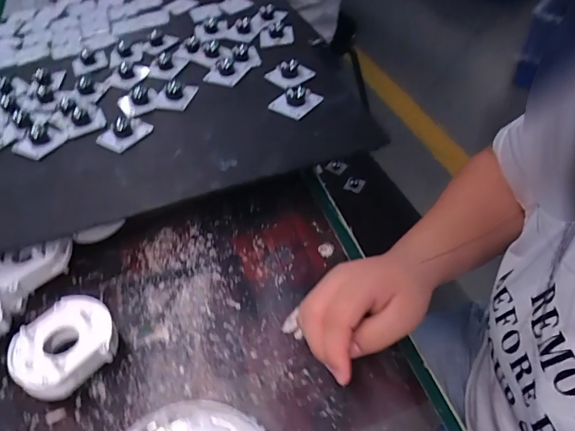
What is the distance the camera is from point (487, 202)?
38.1cm

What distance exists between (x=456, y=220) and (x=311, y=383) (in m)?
0.191

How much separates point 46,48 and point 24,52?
43mm

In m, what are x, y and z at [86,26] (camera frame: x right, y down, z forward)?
(-0.335, -0.316, 0.702)

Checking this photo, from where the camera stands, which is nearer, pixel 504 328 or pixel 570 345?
pixel 570 345

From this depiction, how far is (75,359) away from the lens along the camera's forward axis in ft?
0.993

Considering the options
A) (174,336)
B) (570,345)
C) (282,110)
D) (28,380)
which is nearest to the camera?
(570,345)

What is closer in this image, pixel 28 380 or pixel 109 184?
pixel 28 380

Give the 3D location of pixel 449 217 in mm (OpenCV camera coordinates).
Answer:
(145, 1, 378)

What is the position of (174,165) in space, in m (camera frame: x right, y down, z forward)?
(-0.107, -0.047, 0.399)

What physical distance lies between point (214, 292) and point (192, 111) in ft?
0.715

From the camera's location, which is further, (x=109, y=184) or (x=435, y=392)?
(x=109, y=184)

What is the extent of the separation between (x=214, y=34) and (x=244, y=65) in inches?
3.95

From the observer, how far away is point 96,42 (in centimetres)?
68.8

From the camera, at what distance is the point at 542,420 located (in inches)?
10.29

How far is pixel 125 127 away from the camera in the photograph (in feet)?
1.424

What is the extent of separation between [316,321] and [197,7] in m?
0.563

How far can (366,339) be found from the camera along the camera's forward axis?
0.277m

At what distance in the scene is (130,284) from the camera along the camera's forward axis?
377mm

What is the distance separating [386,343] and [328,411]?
0.067 metres

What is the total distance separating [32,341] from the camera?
311mm

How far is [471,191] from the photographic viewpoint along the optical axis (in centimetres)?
39.1

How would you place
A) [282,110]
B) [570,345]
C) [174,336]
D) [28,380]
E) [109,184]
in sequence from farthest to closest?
[282,110] > [109,184] > [174,336] > [28,380] > [570,345]
